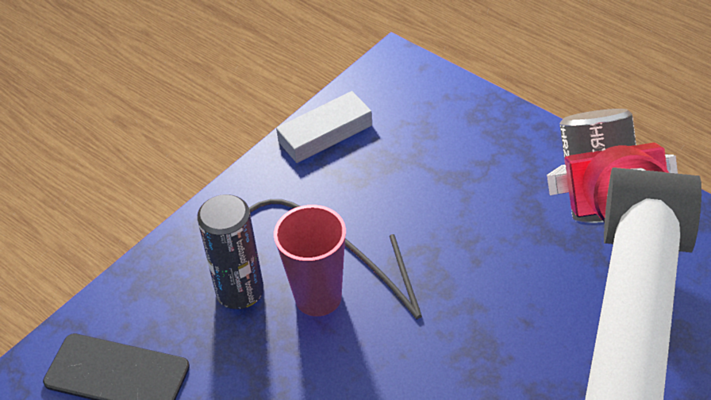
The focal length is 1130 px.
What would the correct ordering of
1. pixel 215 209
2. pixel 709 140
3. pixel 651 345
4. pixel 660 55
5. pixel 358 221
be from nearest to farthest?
pixel 651 345
pixel 215 209
pixel 358 221
pixel 709 140
pixel 660 55

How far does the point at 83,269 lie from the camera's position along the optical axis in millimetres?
2223

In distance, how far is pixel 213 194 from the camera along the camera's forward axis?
1.326 m

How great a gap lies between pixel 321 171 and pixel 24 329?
3.363 ft

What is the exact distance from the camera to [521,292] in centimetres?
120.9

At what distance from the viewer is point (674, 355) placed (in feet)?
3.764

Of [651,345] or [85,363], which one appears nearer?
[651,345]

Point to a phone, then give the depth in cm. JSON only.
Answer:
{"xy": [114, 371], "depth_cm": 116.1}

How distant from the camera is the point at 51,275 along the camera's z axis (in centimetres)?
221.6

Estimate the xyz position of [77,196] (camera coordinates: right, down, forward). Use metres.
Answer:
(-0.579, -0.007, 2.352)

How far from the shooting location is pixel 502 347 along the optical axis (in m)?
1.164

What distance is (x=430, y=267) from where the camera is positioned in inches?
48.71

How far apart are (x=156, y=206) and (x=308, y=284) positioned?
122.7cm

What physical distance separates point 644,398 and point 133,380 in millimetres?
597

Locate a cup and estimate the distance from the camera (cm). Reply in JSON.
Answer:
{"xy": [313, 240], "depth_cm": 119.1}

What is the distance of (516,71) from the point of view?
2.532 m

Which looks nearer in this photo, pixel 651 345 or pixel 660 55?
pixel 651 345

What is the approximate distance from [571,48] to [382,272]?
148.1cm

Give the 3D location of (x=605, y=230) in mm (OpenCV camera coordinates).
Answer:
(209, 26, 944)

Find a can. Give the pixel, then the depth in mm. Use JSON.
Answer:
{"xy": [231, 251], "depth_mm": 1135}
